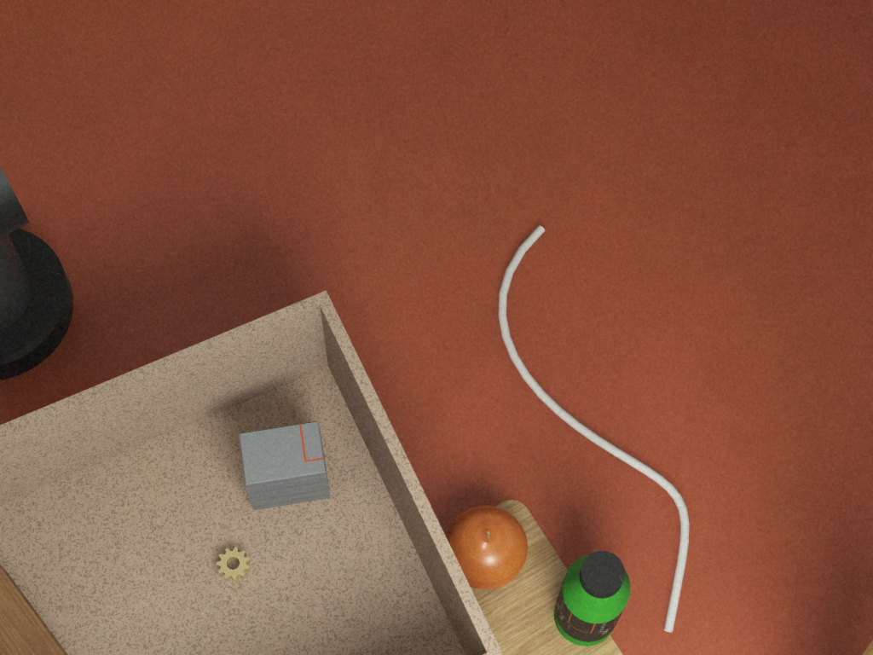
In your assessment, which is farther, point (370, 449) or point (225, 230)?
point (225, 230)

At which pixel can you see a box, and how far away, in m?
(284, 466), 1.131 m

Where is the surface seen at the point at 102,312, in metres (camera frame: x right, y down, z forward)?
(-0.274, -0.012, 1.255)

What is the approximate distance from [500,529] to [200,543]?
0.233 metres

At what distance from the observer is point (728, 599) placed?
45.81 inches

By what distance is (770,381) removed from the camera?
4.058ft

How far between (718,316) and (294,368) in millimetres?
350

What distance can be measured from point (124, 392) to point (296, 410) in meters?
0.159

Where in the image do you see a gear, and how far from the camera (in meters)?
(237, 570), 1.154 meters

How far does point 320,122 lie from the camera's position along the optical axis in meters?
1.331

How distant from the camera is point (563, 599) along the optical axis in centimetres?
108.5

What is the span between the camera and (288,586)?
1.159m

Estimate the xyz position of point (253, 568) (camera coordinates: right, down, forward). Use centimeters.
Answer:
(-13.9, 18.3, 116.4)

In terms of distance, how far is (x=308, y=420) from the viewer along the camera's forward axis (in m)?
1.213

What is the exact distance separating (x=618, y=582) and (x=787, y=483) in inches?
8.97

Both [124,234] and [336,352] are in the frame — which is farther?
[124,234]

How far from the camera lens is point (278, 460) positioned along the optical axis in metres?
1.132

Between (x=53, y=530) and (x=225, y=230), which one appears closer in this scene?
(x=53, y=530)

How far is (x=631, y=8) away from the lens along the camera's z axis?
138.4 centimetres
